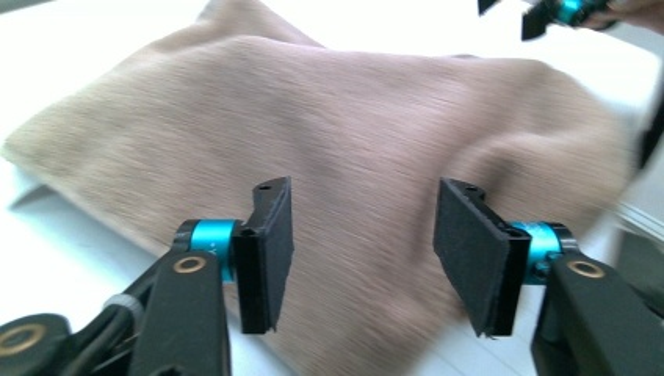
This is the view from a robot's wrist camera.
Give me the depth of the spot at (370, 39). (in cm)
37.5 centimetres.
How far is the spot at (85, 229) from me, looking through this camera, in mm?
200 millimetres.
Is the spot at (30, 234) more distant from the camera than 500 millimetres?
No.
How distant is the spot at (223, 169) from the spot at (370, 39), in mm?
251 millimetres.
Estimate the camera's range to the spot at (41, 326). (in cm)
5.5 centimetres.
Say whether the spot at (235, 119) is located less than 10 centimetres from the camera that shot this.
No.
